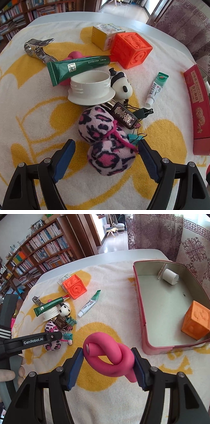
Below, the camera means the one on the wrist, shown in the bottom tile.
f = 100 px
From where this photo was taken, how far away is pixel (53, 272)?
a: 43 inches b: 20 inches c: 29 inches
b

I want to know how far the pink foam knot at pixel (110, 356) is from the yellow-and-white towel at pixel (116, 297).
a: 4 inches b: 8 inches c: 16 inches d: 2 inches
b

What's the depth to pixel (129, 397)?
a: 5 inches b: 3 inches c: 2 inches
a

Would you say the pink foam knot at pixel (110, 356) or pixel (125, 339) is farther from the camera?
a: pixel (125, 339) b: the pink foam knot at pixel (110, 356)
a

What depth would a depth sensor at the camera report for the red tin at pixel (142, 314)?
a: 10 inches b: 7 inches
b

Estimate how far from the lens the white roll at pixel (170, 275) is.
a: 2 inches b: 4 inches c: 9 inches
c

Give me the depth of the yellow-and-white towel at pixel (116, 297).
a: 23 inches b: 10 inches c: 5 inches
b

How far is pixel (57, 344) from me, looking through this camera?
a: 5 inches b: 20 inches c: 13 inches d: 8 inches
d

